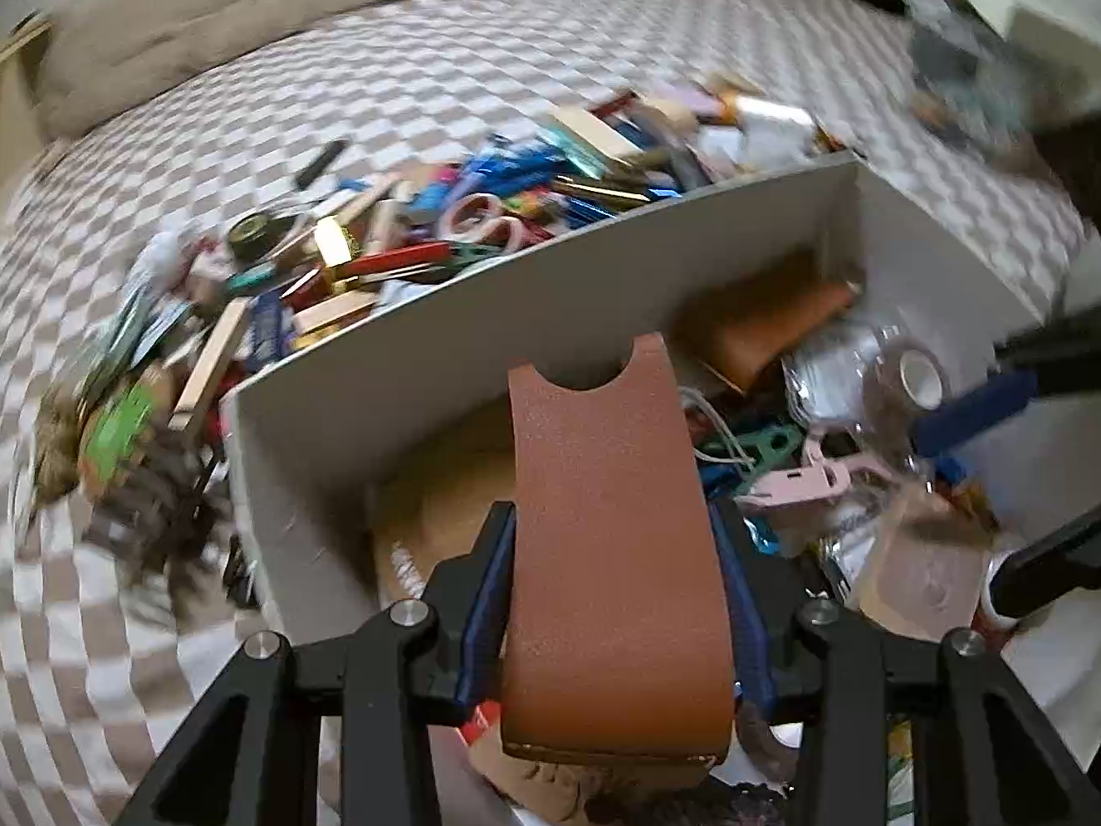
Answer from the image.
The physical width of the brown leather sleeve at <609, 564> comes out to 0.04 m.
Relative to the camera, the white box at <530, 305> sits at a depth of 0.18 m.
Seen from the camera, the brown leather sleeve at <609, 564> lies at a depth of 0.10 m.
